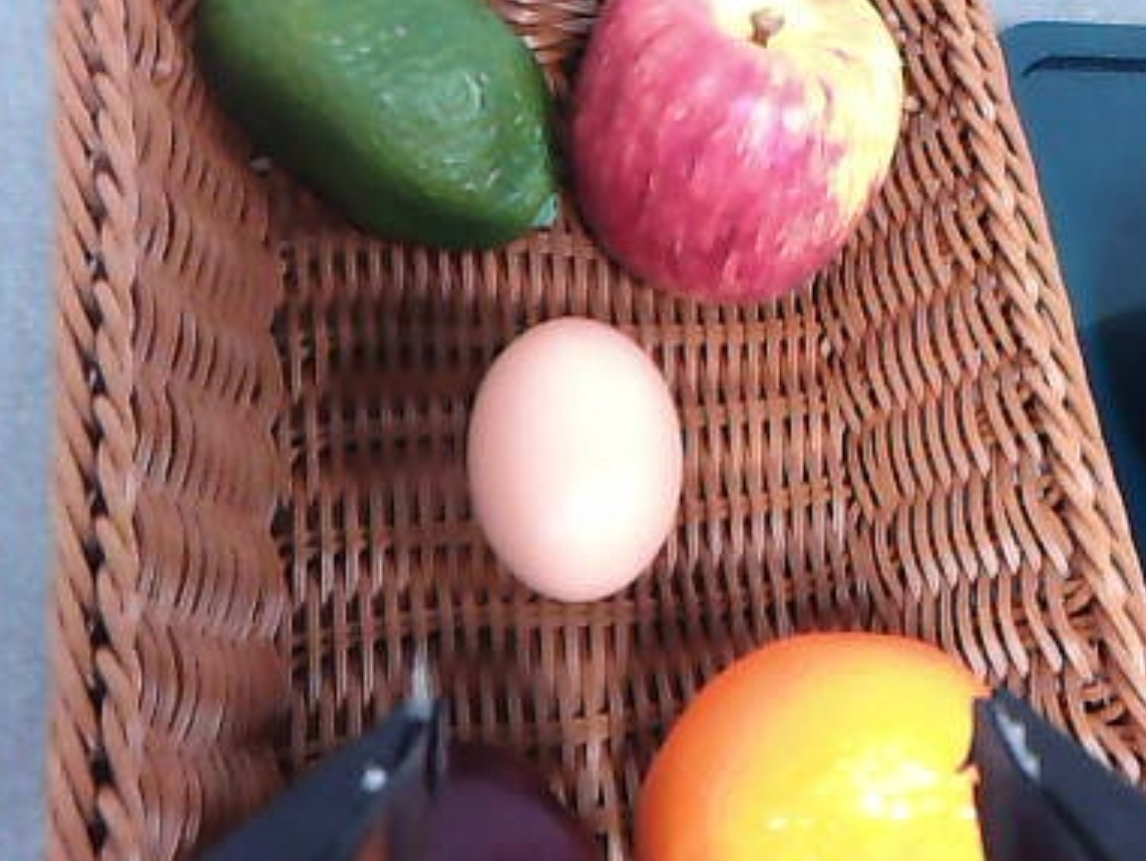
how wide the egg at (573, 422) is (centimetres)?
4.3 centimetres.
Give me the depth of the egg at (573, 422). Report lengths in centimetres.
26.7 centimetres.
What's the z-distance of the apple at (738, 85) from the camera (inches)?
10.6 inches.
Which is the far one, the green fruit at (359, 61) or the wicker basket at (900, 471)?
The wicker basket.
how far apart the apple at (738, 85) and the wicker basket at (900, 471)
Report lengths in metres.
0.097 metres.
